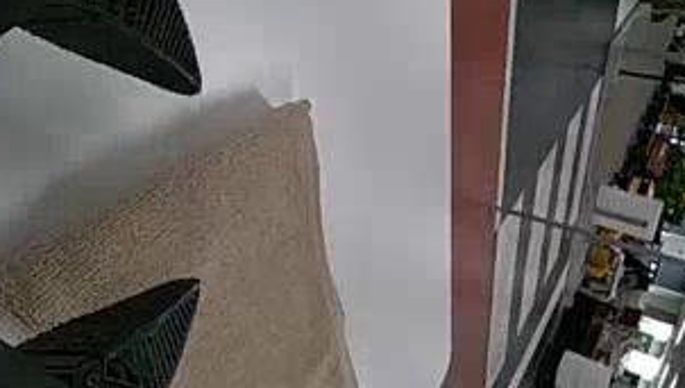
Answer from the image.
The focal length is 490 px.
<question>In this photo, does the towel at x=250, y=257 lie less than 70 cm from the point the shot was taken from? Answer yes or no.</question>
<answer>yes</answer>
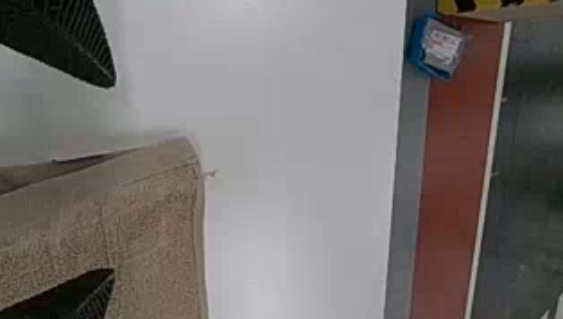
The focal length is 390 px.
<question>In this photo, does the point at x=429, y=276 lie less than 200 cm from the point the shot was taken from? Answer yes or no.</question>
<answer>no</answer>
